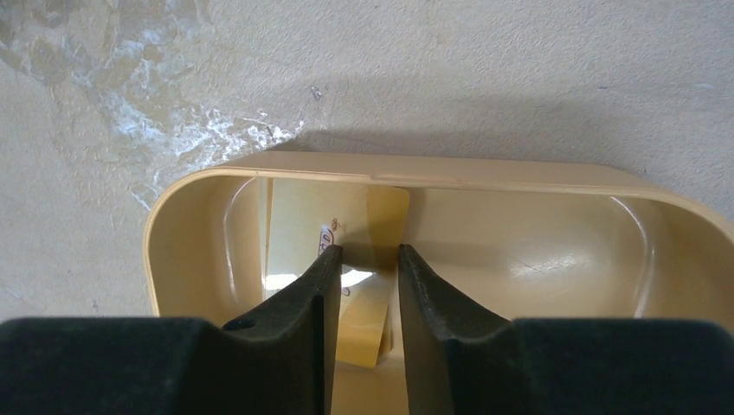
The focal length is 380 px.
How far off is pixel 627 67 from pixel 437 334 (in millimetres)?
119

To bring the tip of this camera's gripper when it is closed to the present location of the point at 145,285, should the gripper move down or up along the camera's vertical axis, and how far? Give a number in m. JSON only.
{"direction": "down", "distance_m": 0.022}

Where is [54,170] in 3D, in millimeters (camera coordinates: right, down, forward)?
(-155, -21, 180)

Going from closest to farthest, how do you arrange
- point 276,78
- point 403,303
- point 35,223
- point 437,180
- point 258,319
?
point 258,319 → point 437,180 → point 403,303 → point 276,78 → point 35,223

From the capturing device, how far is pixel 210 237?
0.163 m

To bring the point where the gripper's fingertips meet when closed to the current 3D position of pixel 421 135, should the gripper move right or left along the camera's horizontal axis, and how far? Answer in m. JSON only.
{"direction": "right", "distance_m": 0.020}

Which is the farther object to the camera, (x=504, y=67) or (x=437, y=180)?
(x=504, y=67)

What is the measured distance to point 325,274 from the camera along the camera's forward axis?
0.357ft

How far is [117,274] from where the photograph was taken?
7.63 inches

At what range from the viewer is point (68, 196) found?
183 mm

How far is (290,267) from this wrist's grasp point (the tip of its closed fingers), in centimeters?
4.4

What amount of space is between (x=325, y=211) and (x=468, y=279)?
0.067 metres

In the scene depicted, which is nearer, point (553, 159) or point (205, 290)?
point (553, 159)

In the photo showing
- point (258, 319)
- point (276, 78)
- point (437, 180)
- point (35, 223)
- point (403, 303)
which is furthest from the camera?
point (35, 223)

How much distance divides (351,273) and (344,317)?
0.85 inches

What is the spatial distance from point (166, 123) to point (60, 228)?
91 millimetres

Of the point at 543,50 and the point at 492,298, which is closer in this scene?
the point at 543,50

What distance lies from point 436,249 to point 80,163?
0.559 ft

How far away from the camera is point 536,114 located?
0.135m

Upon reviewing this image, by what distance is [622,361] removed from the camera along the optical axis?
3.2 cm

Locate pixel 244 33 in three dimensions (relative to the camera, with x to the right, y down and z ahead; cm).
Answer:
(-5.0, -6.9, 14.3)

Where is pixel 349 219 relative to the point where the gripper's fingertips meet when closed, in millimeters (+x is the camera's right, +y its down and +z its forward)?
(-8, -13, 2)

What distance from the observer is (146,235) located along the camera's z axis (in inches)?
5.11

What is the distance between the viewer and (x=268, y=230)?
167mm

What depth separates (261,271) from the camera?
0.176 metres

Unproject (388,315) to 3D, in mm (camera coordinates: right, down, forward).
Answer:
(6, 45, 166)

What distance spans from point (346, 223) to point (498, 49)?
85 mm
